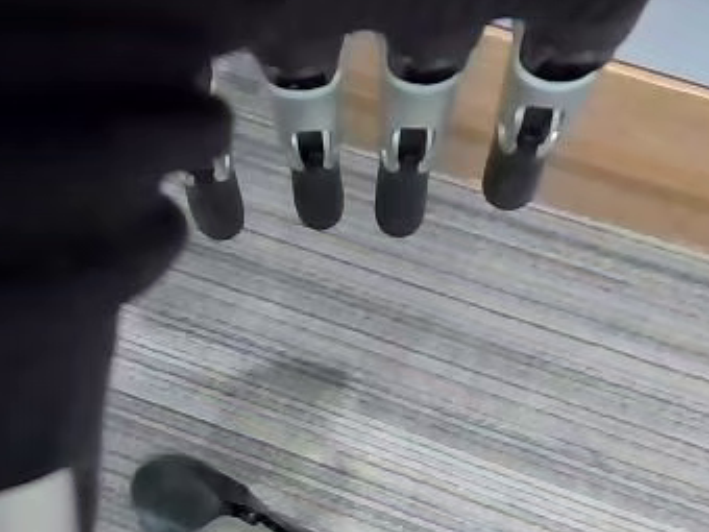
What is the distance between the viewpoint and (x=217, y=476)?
1.760 feet

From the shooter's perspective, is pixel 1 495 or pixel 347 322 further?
pixel 347 322

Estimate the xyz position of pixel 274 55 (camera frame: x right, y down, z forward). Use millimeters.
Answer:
(-12, -32, 103)

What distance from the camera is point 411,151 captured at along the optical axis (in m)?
0.161

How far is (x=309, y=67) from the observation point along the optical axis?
0.391 feet

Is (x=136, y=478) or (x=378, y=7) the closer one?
(x=378, y=7)

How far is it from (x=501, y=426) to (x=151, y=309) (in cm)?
33.1

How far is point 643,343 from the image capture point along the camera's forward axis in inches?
23.12

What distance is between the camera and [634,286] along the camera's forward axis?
60.3cm

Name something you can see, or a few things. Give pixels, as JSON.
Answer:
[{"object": "grey floor", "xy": [670, 489]}]

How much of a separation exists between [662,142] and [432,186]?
0.194 m

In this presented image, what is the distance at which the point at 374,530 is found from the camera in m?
0.536

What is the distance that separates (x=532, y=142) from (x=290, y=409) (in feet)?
1.465

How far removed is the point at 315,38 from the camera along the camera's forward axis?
9.2 cm

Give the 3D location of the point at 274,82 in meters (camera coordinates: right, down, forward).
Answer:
(-0.016, -0.035, 0.131)

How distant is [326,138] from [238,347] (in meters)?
0.456

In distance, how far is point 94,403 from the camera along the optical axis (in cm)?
6.3

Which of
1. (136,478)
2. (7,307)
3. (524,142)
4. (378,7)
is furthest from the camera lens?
(136,478)
